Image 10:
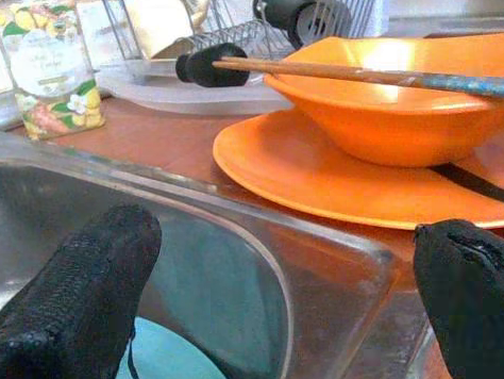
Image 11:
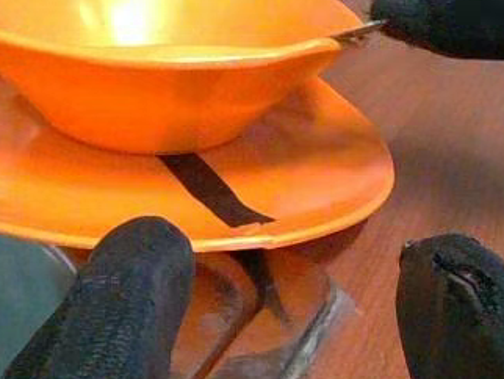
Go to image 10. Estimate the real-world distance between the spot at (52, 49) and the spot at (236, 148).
A string stretched from the spot at (52, 49) to the spot at (236, 148) would measure 213mm.
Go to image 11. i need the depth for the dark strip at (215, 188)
The camera sees the dark strip at (215, 188) at a depth of 245mm.
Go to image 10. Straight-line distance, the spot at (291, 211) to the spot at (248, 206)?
The distance of the spot at (291, 211) from the spot at (248, 206) is about 26mm.
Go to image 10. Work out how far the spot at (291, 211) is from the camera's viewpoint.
The spot at (291, 211) sits 243mm from the camera.
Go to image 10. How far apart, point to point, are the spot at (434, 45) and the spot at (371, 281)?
Straight-line distance, the spot at (434, 45) to the spot at (371, 281): 239mm.
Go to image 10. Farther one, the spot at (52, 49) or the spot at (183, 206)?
Looking at the spot at (52, 49) and the spot at (183, 206), the one further back is the spot at (52, 49).
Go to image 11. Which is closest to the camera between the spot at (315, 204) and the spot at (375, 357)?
Of the spot at (315, 204) and the spot at (375, 357), the shallower in depth is the spot at (375, 357).
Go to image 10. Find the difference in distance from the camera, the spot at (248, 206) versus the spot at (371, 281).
The depth offset of the spot at (248, 206) relative to the spot at (371, 281) is 66mm.
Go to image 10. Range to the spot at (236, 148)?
Seen from the camera, the spot at (236, 148) lies at a depth of 296mm.
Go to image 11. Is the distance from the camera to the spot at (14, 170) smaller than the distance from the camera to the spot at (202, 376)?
No.
